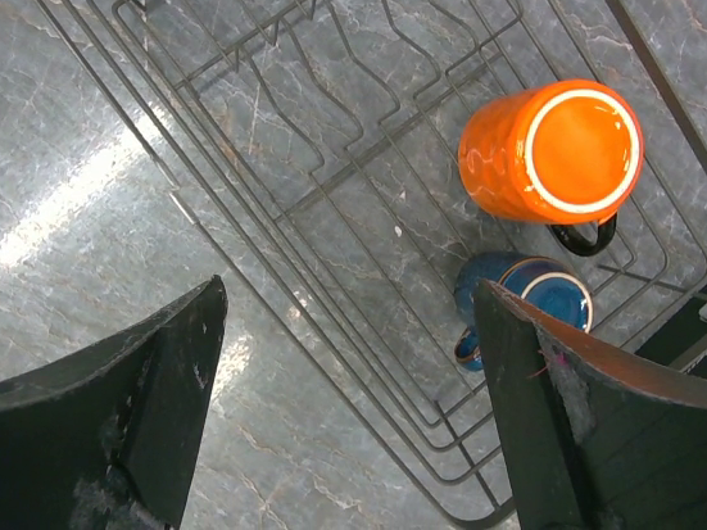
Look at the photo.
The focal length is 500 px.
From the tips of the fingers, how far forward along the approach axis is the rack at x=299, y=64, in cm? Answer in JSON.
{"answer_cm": 23.9}

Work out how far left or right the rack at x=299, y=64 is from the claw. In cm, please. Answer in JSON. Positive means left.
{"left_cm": 3.7}

